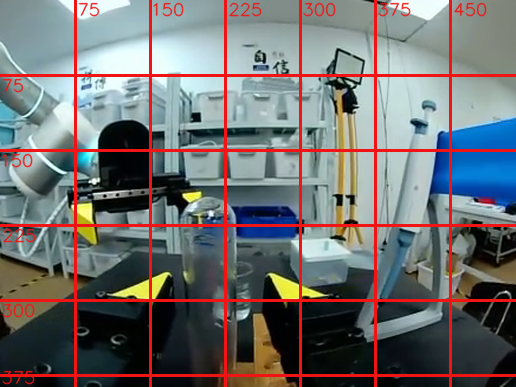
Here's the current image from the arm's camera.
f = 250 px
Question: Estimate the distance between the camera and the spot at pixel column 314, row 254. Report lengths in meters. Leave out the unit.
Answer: 0.48

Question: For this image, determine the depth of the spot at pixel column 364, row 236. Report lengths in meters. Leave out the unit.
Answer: 2.37

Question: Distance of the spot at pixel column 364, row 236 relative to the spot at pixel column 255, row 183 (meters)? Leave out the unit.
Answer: 1.37

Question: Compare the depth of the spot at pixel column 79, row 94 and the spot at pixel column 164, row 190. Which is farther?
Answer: spot at pixel column 79, row 94

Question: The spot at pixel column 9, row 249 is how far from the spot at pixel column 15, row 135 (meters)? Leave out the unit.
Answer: 1.37

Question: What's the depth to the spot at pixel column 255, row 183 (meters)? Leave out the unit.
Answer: 1.74

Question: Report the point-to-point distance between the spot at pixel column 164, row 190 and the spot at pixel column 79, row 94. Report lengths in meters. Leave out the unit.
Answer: 2.93

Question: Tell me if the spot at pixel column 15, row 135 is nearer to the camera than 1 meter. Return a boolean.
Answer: False

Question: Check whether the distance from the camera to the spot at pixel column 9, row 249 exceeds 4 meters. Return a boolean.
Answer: False

